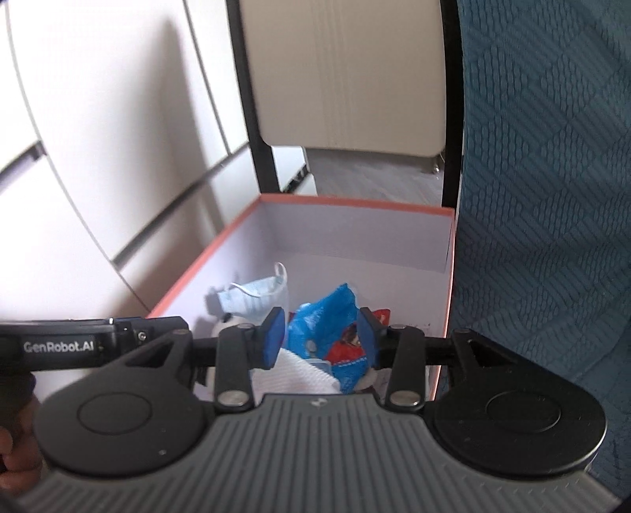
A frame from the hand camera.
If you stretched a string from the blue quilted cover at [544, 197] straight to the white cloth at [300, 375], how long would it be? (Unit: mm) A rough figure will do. 351mm
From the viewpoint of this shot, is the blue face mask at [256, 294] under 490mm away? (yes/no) Yes
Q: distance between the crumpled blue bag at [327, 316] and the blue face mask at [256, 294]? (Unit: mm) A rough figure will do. 111mm
